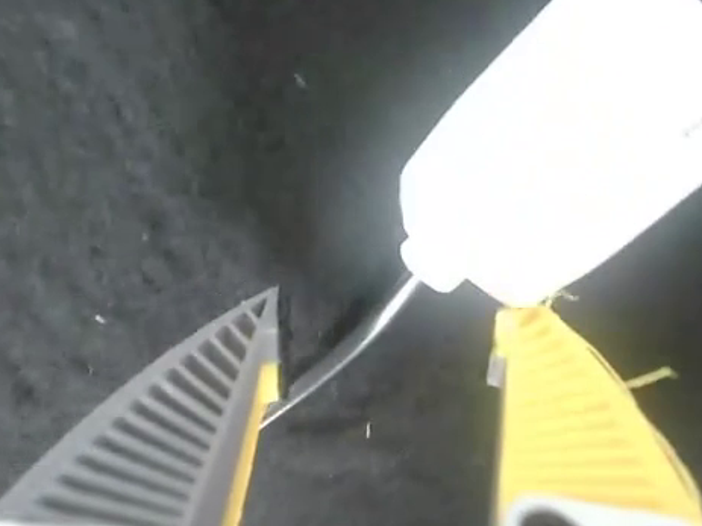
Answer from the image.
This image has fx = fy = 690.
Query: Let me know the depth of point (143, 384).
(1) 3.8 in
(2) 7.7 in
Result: 1
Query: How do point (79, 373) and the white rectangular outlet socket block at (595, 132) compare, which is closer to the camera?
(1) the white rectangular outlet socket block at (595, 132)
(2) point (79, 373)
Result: 1
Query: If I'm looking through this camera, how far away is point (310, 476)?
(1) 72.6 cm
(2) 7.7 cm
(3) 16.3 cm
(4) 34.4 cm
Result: 3
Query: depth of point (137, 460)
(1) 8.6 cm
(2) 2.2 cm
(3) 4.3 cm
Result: 1
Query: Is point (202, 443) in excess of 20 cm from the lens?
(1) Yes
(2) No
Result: 2
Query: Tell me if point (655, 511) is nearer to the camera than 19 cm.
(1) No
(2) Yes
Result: 2
